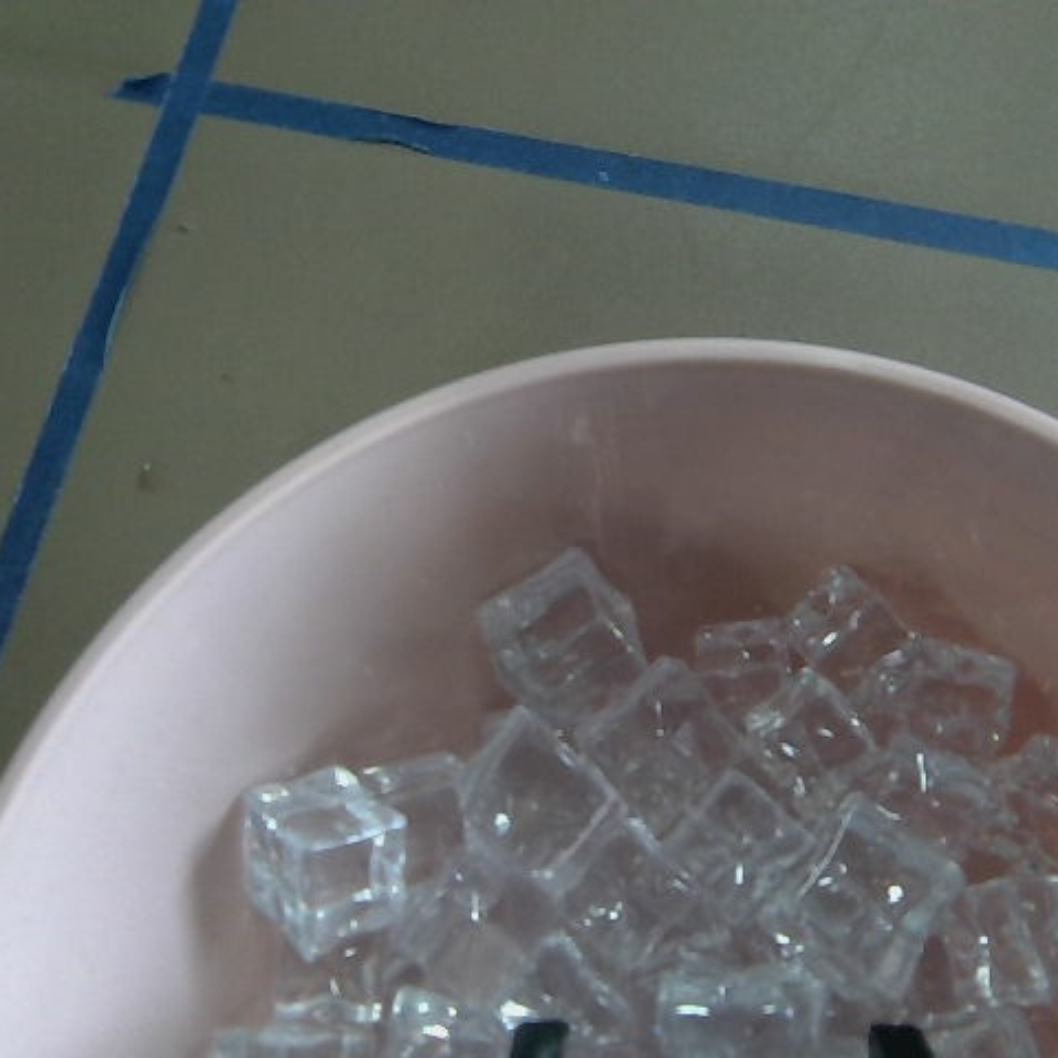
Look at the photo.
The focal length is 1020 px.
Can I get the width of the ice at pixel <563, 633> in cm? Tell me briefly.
The width across the ice at pixel <563, 633> works out to 2.8 cm.
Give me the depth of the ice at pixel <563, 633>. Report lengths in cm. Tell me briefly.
The ice at pixel <563, 633> sits 19.3 cm from the camera.
